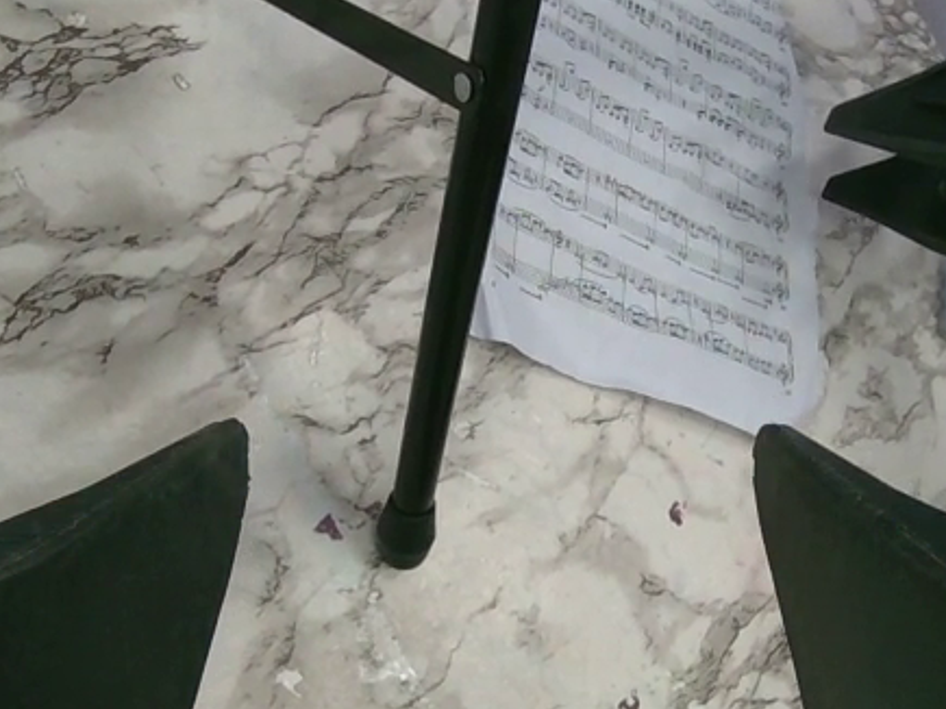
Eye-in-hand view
Input: After turning this image 90 degrees to the right, is the page in the top or bottom half?
Output: bottom
Input: Splitting the photo into two halves along a vertical line through the gripper, is the page found in the left or right part?
Output: right
